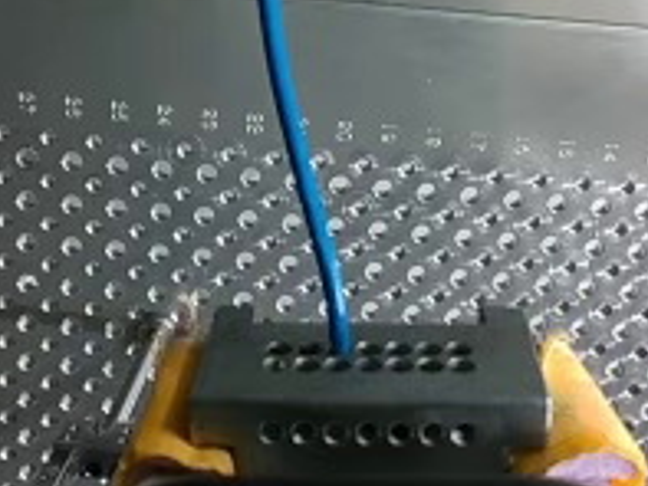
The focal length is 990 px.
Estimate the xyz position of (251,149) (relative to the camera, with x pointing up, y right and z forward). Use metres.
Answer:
(0.042, -0.032, 0.443)

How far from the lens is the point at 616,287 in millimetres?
460

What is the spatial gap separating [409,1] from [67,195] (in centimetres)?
17.5

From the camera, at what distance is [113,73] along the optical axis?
0.434 metres

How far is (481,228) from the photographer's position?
452mm

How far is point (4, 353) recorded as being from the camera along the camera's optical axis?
47.7 cm

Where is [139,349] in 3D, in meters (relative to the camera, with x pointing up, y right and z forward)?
(-0.051, -0.088, 0.474)

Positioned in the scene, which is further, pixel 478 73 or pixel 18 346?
pixel 18 346

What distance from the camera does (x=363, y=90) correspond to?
433mm

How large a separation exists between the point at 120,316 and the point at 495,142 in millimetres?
192

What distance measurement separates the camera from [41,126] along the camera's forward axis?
44.2 centimetres

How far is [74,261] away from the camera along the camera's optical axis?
1.512ft

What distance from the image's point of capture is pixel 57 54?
43.2cm

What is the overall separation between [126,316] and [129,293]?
1.2 cm

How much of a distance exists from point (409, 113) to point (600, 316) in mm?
134

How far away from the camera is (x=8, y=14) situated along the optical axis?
42.7cm

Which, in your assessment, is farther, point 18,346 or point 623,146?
point 18,346

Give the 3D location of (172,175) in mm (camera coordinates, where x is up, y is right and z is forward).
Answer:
(30, -68, 447)

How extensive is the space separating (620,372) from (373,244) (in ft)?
0.449

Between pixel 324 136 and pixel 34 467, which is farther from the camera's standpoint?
pixel 34 467

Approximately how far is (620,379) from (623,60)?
0.153 metres
